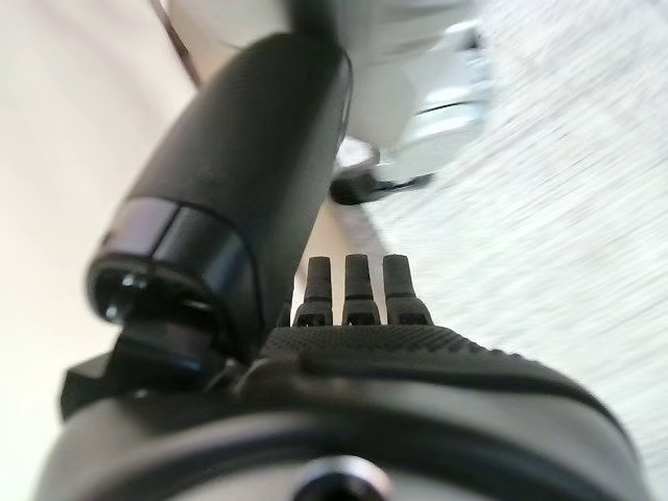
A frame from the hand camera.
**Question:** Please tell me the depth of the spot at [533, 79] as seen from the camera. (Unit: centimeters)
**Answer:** 54.7 cm, roughly.

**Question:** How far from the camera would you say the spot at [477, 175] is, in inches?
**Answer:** Its depth is about 23.0 in.

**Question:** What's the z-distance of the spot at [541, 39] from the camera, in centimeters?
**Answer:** It's about 53.6 cm away.

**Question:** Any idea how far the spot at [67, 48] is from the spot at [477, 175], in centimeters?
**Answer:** About 60.7 cm.

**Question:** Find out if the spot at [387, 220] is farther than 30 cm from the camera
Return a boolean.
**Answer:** True

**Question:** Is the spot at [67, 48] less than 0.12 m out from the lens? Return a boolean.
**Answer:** False

